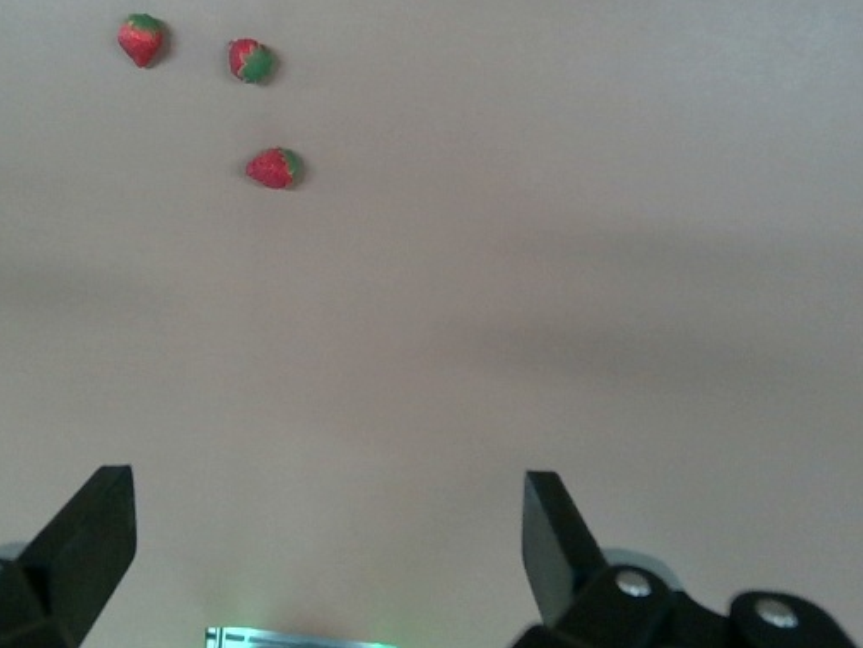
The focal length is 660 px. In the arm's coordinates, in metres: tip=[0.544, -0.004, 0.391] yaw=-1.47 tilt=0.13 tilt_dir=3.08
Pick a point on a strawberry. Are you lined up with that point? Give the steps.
Strawberry: at (140, 38)
Spot straight below the gripper: (370, 199)
Gap right in the picture ≈ -0.168 m
Gap up in the picture ≈ 0.128 m
Picture right, in the arm's axes = (cos(yaw), sin(yaw)) = (cos(-1.47), sin(-1.47)) = (0.101, -0.995)
Picture up, in the arm's axes = (-sin(yaw), cos(yaw)) = (0.995, 0.101)
Move = gap right × picture right + gap up × picture up = -0.168 × (0.101, -0.995) + 0.128 × (0.995, 0.101) = (0.110, 0.180) m
New position = tip + move = (0.544, -0.004) + (0.110, 0.180) = (0.654, 0.176) m
Distance to move = √(0.110² + 0.180²) = 0.211 m
Lined up (within 0.02 m)? 0.211 ≥ 0.02, so no
